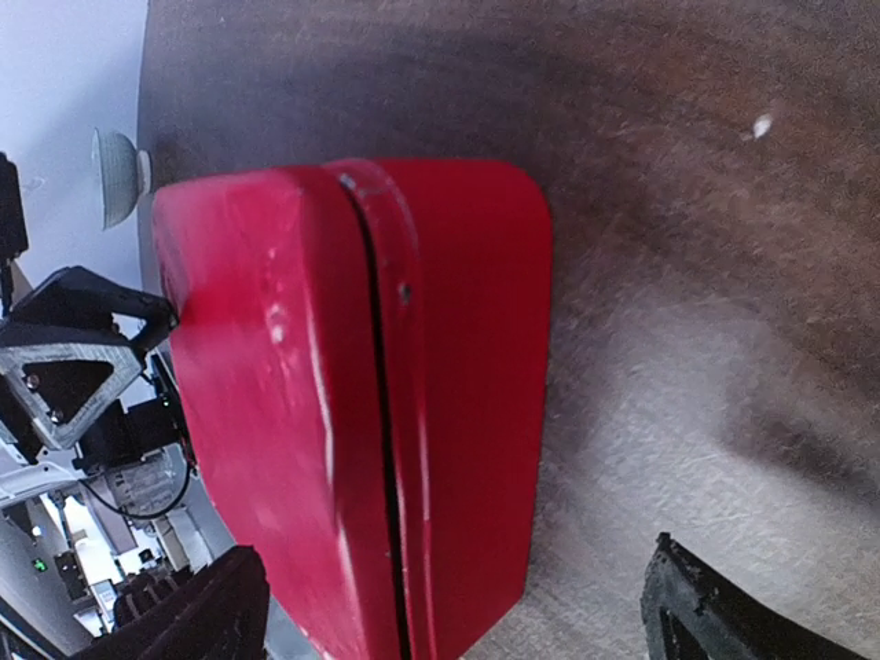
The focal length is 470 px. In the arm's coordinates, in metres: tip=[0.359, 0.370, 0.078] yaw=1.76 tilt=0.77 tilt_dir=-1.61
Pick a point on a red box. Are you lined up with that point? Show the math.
Red box: pixel (359, 343)
Spot straight below the gripper: (590, 465)
Error right in the image: about -0.022 m
Error up in the image: about 0.050 m
Image right, in the arm's axes = (cos(yaw), sin(yaw)) = (cos(1.76), sin(1.76)) = (-0.188, 0.982)
Image up, in the arm's axes = (-sin(yaw), cos(yaw)) = (-0.982, -0.188)
Move = error right * image right + error up * image up = -0.022 * (-0.188, 0.982) + 0.050 * (-0.982, -0.188) = (-0.045, -0.031) m
Target = tip + move = (0.359, 0.370) + (-0.045, -0.031) = (0.314, 0.339) m
Length of the move = sqrt((-0.045)^2 + (-0.031)^2) = 0.055 m
Lined up (within 0.02 m)? 0.055 >= 0.02, so no
